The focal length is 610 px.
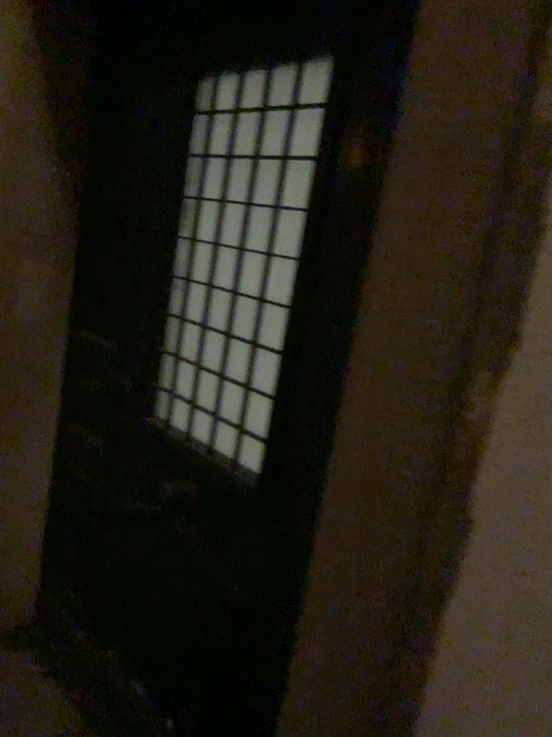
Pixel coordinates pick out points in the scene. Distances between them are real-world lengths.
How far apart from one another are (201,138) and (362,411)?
1.04 m

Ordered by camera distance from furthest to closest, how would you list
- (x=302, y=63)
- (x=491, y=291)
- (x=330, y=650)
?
(x=302, y=63)
(x=330, y=650)
(x=491, y=291)

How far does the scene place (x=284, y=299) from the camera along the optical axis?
1.28 meters

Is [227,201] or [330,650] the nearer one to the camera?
[330,650]

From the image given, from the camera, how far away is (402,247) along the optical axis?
0.69 m

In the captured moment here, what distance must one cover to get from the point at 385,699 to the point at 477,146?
2.06ft

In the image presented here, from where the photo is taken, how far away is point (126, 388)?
5.64 ft

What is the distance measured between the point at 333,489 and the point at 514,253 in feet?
1.19

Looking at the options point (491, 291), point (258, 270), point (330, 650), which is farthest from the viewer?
point (258, 270)

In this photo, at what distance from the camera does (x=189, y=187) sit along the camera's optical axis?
5.00 feet

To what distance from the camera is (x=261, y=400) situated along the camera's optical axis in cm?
136

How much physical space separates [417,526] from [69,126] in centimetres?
149

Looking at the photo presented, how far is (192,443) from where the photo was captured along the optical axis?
1.50 metres

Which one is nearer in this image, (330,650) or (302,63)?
(330,650)

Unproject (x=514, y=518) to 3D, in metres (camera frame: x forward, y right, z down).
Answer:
(0.57, 0.22, 0.15)

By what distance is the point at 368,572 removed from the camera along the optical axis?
0.75 meters

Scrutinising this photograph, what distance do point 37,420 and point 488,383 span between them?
5.13 ft

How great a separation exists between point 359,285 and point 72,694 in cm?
155

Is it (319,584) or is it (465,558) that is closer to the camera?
(465,558)

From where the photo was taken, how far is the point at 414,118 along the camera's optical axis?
0.68 metres

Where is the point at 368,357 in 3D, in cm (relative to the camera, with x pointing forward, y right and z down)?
(73, 11, 0)

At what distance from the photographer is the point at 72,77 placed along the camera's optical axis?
166cm

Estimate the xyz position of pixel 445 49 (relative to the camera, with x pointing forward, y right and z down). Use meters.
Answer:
(0.66, 0.18, -0.33)
